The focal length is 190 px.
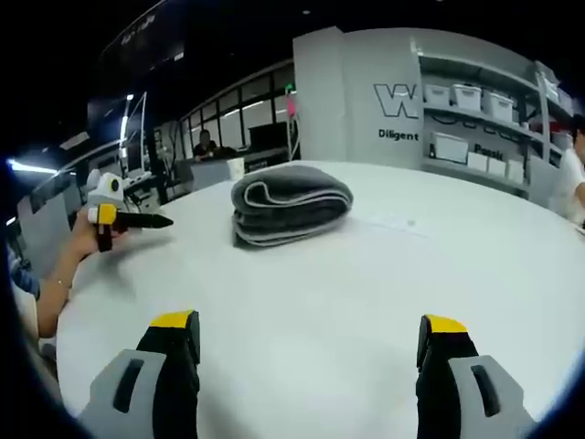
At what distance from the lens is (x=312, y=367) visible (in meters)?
0.120

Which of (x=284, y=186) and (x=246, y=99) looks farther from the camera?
(x=246, y=99)

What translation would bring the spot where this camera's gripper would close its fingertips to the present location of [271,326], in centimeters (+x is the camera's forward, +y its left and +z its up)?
(3.0, 4.0, -3.5)

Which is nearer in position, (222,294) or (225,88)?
(222,294)

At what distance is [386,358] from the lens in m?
0.117

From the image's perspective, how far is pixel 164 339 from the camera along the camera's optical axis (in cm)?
6.1

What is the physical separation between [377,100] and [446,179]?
1.979 metres

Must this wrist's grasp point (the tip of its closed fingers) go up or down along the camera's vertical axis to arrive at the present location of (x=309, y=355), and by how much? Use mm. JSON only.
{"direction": "down", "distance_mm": 46}

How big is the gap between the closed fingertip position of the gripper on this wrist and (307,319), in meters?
0.047

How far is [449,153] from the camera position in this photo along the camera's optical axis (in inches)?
58.15

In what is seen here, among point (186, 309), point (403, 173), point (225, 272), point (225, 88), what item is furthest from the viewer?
point (225, 88)

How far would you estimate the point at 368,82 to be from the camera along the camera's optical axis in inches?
73.62

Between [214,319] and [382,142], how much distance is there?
2583mm

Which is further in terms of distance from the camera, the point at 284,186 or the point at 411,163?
the point at 411,163

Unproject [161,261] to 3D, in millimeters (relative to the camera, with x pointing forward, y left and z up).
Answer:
(258, 238, -56)

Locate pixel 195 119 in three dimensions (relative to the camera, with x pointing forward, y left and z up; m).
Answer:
(4.557, 3.295, 3.316)

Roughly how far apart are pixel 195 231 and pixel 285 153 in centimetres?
253.7

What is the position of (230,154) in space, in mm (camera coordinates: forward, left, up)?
(2372, 982, 1004)

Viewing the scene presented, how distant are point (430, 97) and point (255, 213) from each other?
209.9 cm

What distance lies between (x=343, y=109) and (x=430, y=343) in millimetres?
2625

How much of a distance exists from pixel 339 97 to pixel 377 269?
8.377ft

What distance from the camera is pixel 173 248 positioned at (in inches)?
11.55

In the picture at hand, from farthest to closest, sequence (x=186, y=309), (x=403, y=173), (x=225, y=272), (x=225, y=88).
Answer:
(x=225, y=88) → (x=403, y=173) → (x=225, y=272) → (x=186, y=309)

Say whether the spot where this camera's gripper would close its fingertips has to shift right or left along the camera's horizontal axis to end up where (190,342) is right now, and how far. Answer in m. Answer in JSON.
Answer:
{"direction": "left", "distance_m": 0.065}

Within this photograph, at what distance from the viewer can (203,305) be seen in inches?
7.11

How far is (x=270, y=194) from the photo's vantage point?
249 millimetres

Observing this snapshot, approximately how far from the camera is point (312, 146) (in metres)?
2.543
